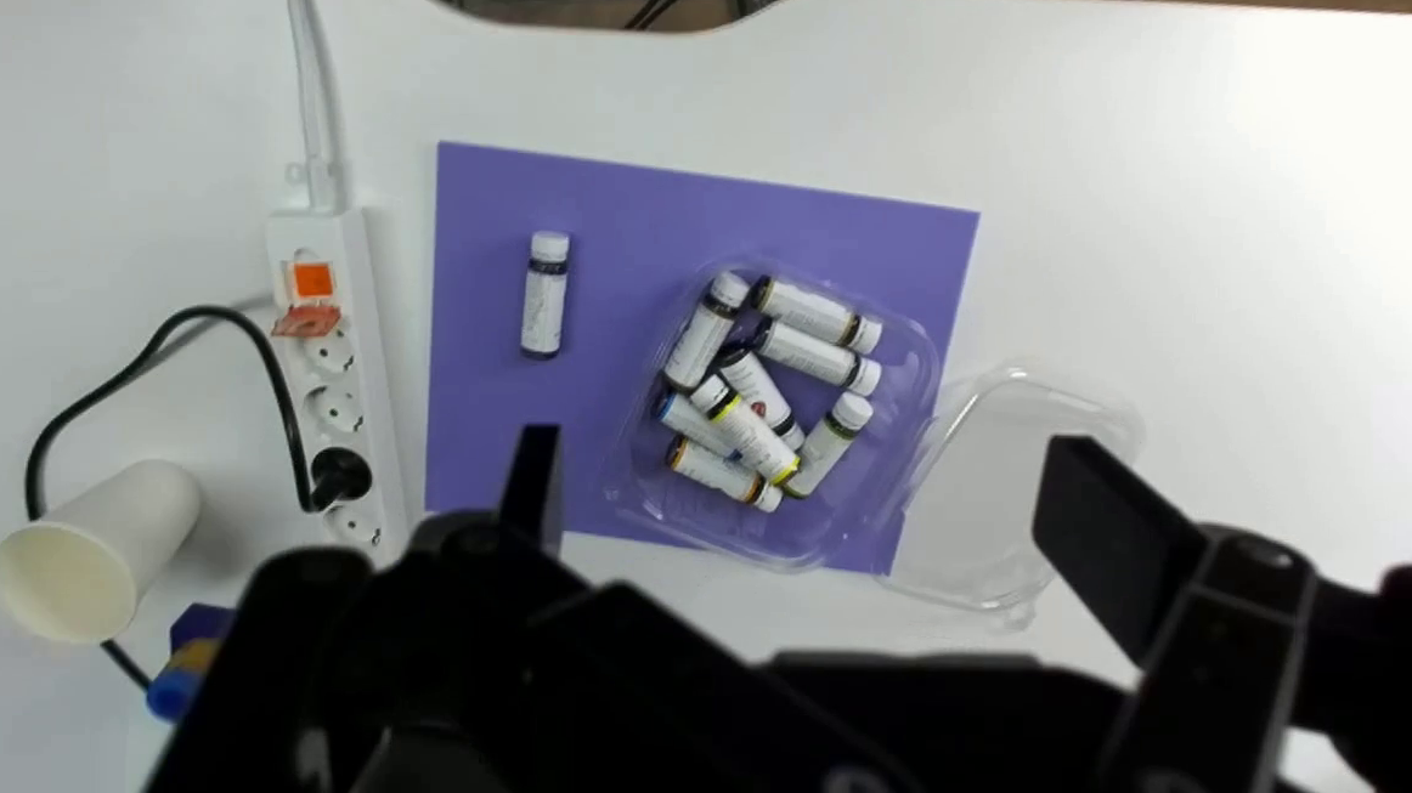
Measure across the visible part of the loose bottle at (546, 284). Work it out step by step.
Actual size ≈ 7.8 cm
Edges: (539, 357), (551, 233)
Size in the image = √((551 - 539)² + (357 - 233)²) = 125 px
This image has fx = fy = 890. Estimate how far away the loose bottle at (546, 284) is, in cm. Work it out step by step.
Depth = focal length × actual size / size in the image = 890 × 7.8 / 125 = 55.5 cm
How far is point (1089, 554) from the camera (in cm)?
14.3
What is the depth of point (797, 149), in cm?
52.3
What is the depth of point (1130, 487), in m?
0.14
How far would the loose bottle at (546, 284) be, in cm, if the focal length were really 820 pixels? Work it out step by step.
Depth = focal length × actual size / size in the image = 820 × 7.8 / 125 = 51.2 cm
